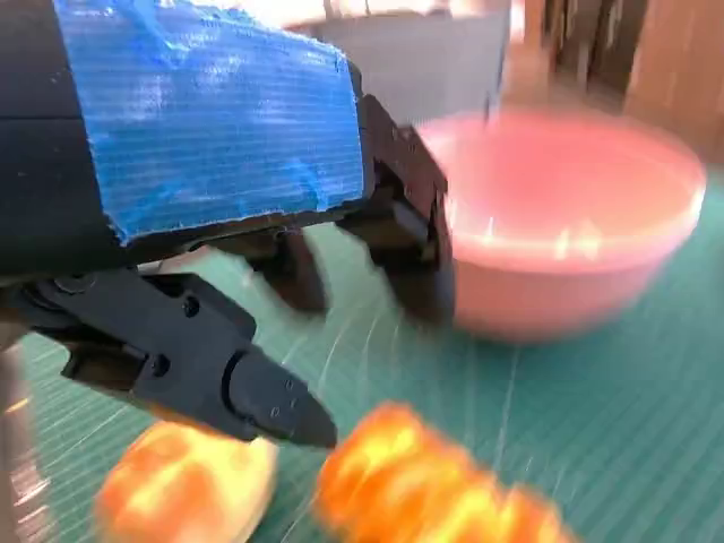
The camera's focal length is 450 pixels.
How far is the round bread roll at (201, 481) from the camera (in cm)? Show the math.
True size: about 7.6 cm
Edge pixels: (104, 481), (274, 481)
Apparent size = 274 - 104 = 170 px
Distance = focal length * true size / apparent size = 450 * 7.6 / 170 = 20.1 cm
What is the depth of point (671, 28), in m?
2.150
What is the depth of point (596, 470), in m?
0.220
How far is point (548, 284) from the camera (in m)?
0.222
